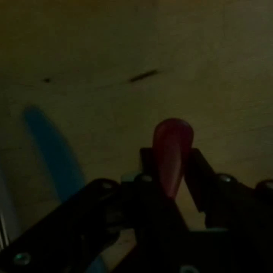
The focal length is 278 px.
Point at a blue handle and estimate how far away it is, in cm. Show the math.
Position in the image: (51, 151)
Edge pixels: (42, 156), (68, 144)
Size in pixels = sqrt((68 - 42)**2 + (156 - 144)**2) = 29 px
Actual size ~ 2.1 cm
Depth = focal length * actual size / size in pixels = 278 * 2.1 / 29 = 20.1 cm
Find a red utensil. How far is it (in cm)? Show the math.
Position in the image: (170, 167)
Edge pixels: (153, 154), (186, 161)
Size in pixels = sqrt((186 - 153)**2 + (161 - 154)**2) = 34 px
Actual size ~ 2.0 cm
Depth = focal length * actual size / size in pixels = 278 * 2.0 / 34 = 16.4 cm
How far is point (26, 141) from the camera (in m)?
0.201
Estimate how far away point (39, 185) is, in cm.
21.2
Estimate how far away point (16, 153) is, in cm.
20.3
